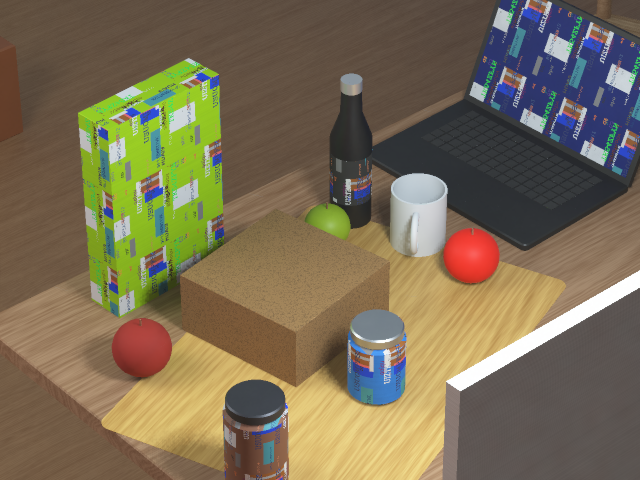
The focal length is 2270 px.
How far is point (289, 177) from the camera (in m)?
3.349
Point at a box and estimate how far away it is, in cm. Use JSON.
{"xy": [282, 295], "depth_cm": 295.8}
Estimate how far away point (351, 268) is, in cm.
300.6
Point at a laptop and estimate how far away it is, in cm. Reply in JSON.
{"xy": [533, 124], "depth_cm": 341.8}
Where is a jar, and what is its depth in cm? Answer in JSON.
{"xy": [376, 357], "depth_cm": 286.6}
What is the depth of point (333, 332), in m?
2.972
